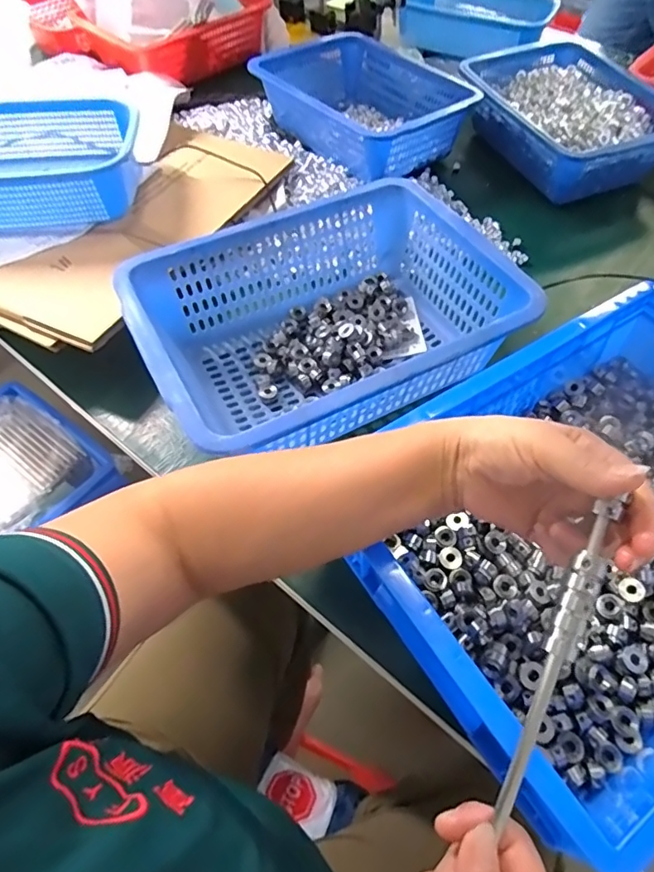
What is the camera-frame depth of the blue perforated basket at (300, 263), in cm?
56.4
